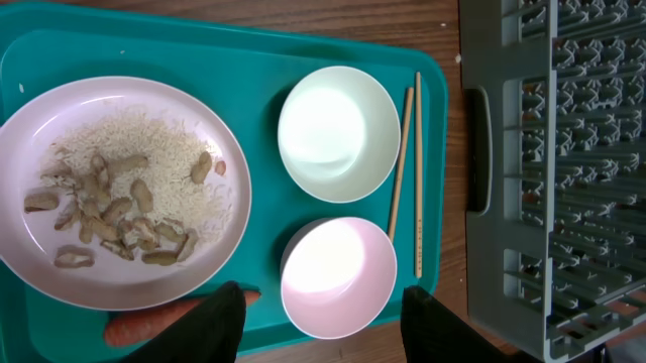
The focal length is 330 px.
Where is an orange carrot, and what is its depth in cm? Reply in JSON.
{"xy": [135, 327], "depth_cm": 26.5}
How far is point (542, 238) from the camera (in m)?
0.336
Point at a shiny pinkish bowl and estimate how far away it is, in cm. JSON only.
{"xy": [339, 258], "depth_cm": 35.3}
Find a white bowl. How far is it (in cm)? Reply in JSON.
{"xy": [339, 134], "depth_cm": 33.6}
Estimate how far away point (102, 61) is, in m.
0.257
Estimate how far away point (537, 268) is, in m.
0.366
